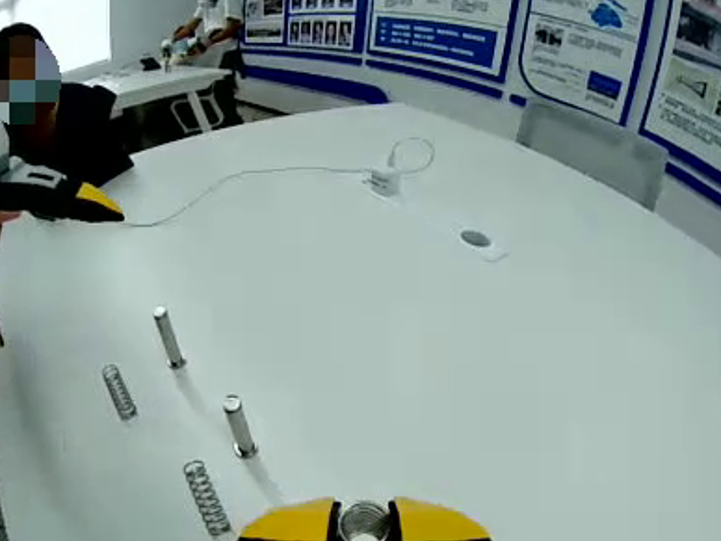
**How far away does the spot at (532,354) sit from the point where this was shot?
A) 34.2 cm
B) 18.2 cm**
A

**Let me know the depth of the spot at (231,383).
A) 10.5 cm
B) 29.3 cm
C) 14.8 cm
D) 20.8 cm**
B

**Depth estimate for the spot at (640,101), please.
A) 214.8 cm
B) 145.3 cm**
B

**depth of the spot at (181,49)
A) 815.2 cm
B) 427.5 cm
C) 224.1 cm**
C

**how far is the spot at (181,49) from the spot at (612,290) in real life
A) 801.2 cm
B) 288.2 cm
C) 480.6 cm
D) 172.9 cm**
B

